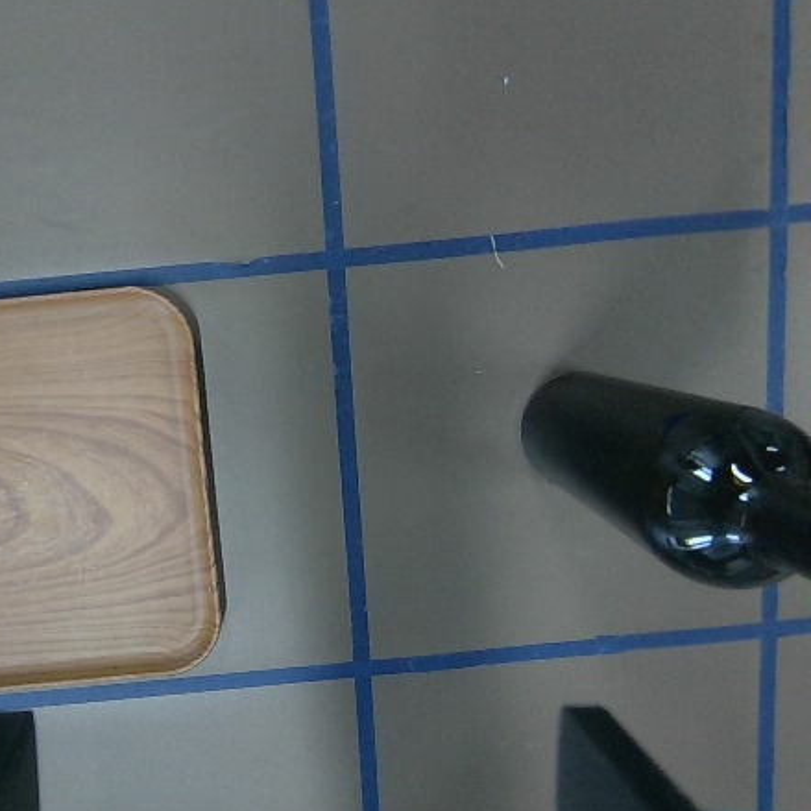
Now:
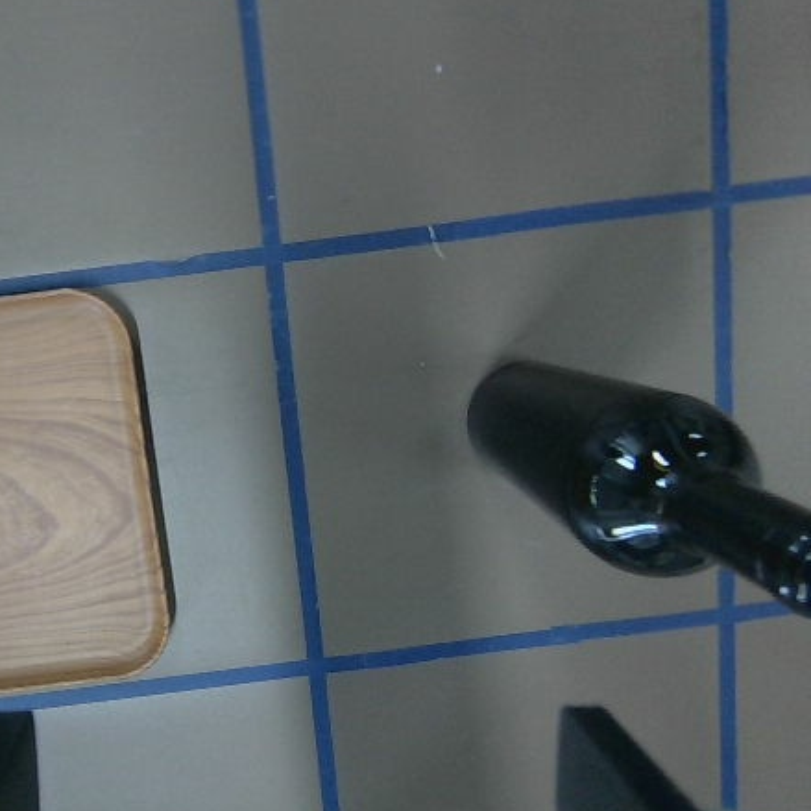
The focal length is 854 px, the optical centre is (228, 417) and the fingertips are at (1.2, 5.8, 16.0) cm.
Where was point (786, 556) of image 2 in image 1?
out of view
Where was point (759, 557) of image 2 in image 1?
out of view
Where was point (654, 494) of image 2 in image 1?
[738, 506]
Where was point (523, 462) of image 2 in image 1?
[591, 471]
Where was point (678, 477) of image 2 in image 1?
[760, 491]
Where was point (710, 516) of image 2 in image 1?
[792, 529]
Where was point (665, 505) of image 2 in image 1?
[749, 517]
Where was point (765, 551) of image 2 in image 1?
out of view
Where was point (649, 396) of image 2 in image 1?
[721, 409]
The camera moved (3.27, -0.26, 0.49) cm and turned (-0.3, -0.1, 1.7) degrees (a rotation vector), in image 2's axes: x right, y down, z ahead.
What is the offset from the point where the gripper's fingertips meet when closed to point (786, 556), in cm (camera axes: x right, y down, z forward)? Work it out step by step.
Match in image 1: out of view, so can't triangulate
Depth ≈ 24.5 cm
Right of the camera = (x - centre x) · depth / focal length = (786 - 228) · 24.5 / 854 = 16.0 cm
Down from the camera = (y - centre y) · depth / focal length = (556 - 417) · 24.5 / 854 = 4.0 cm
From the fingertips = (right, down, depth) - fingertips = (16.0, 4.0, 24.5) - (1.2, 5.8, 16.0) = (14.8, -1.8, 8.5) cm
If I closed now, would that point be between the fingertips? no
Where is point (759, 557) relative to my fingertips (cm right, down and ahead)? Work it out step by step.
Match in image 1: out of view, so can't triangulate
Depth ≈ 25.5 cm
Right of the camera = (x - centre x) · depth / focal length = (759 - 228) · 25.5 / 854 = 15.9 cm
Down from the camera = (y - centre y) · depth / focal length = (557 - 417) · 25.5 / 854 = 4.2 cm
From the fingertips = (right, down, depth) - fingertips = (15.9, 4.2, 25.5) - (1.2, 5.8, 16.0) = (14.7, -1.6, 9.5) cm
If I closed now, would that point be between the fingertips? no
